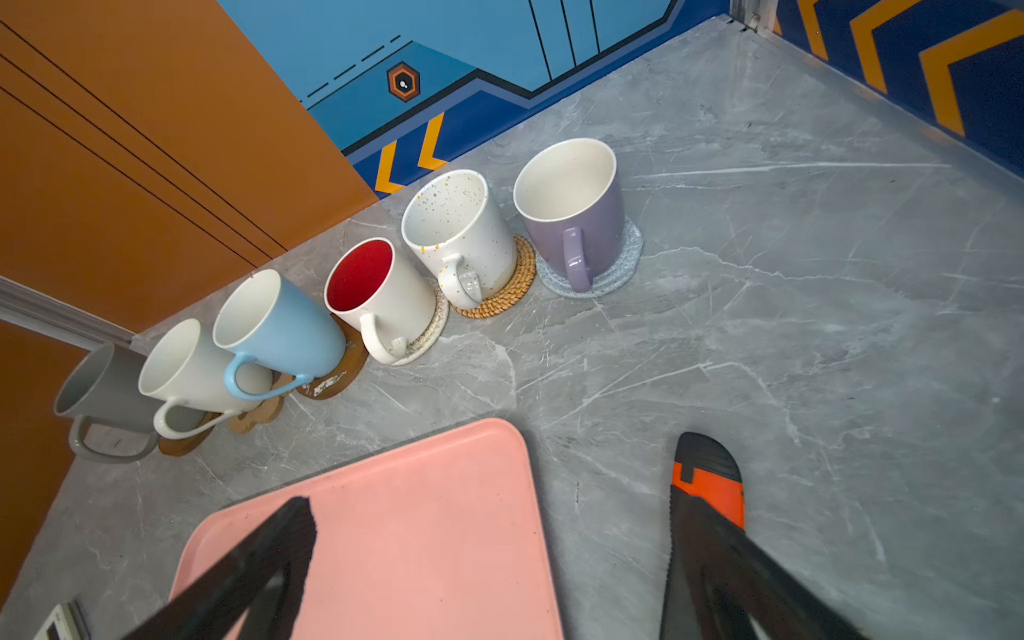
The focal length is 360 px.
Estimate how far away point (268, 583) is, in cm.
7.7
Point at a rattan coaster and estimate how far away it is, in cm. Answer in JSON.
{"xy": [499, 303], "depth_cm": 37.2}
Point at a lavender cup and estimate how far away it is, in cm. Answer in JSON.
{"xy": [567, 194], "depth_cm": 33.8}
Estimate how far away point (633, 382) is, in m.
0.28
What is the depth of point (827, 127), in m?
0.33
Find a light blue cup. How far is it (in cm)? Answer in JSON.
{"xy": [279, 332], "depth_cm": 34.0}
